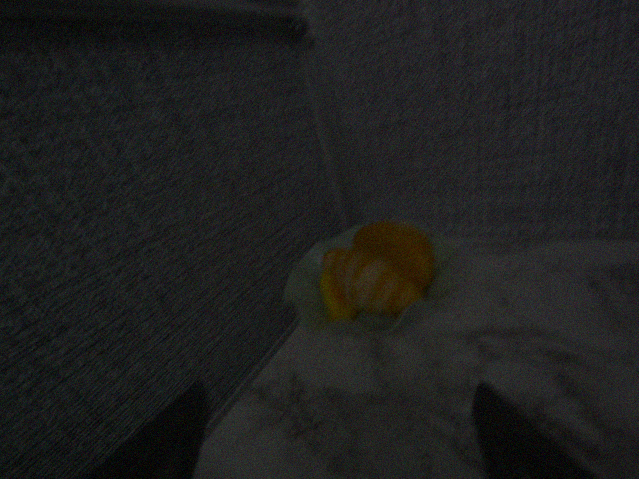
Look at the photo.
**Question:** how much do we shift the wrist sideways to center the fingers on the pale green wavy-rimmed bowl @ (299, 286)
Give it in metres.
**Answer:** Left 0.041 meters.

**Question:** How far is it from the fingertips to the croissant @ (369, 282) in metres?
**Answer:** 0.205 meters.

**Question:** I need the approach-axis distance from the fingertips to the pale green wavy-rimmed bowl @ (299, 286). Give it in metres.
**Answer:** 0.218 meters.

